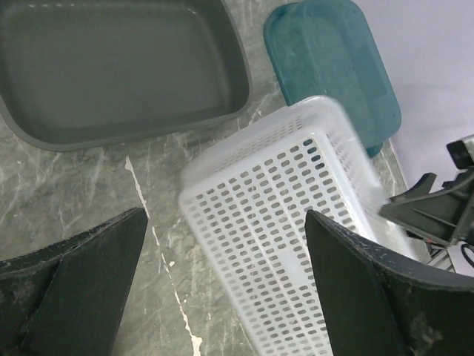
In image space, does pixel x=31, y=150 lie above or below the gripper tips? Above.
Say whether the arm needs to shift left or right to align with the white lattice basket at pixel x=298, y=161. Right.
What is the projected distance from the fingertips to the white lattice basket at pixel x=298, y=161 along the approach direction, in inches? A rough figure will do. About 5in.
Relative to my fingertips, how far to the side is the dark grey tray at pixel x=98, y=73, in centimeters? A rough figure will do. Left by 22cm.
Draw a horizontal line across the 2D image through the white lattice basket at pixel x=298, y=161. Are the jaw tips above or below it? Below.
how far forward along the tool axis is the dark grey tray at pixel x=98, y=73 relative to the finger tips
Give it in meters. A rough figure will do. About 0.32m.
